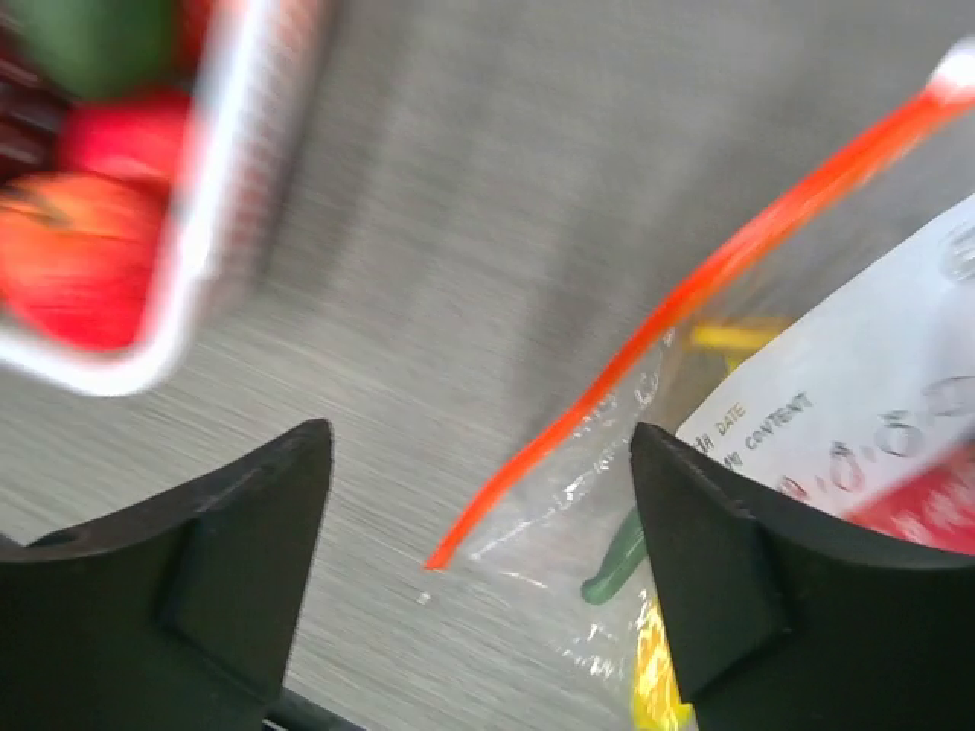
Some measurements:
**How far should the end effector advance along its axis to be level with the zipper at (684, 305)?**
Approx. 2.8 in.

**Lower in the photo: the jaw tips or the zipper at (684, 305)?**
The jaw tips.

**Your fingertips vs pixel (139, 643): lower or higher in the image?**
Higher.

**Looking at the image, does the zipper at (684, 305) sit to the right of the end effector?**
yep

